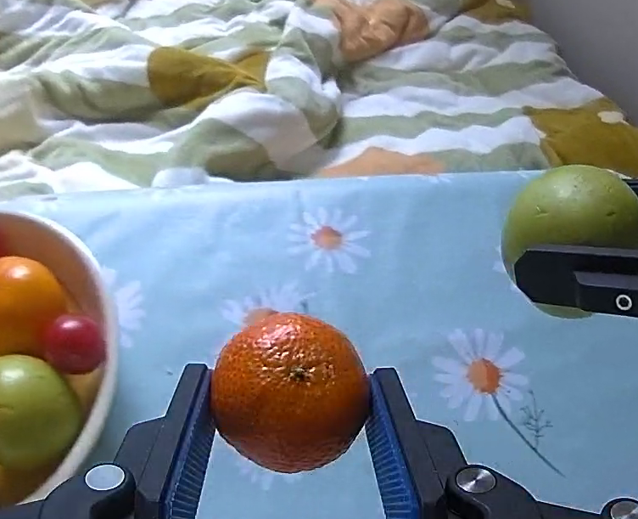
Is the daisy-print tablecloth at (593,493) nearer the camera than the green fruit at (572,229), or is it the reverse?

green fruit

Determine whether the white bowl at (105,314) is positioned farther from the camera than the orange at (289,392).

yes

Is pixel (344,183) nearer the camera than pixel (436,503), or is it the reverse?

pixel (436,503)

How far does the daisy-print tablecloth at (593,493) sit from pixel (69,516)? Answer in m.

0.285

Pixel (392,475) — depth? Answer in m.

0.090

How much farther from the camera is pixel (488,146) than pixel (69,516)? Answer in m.

0.576

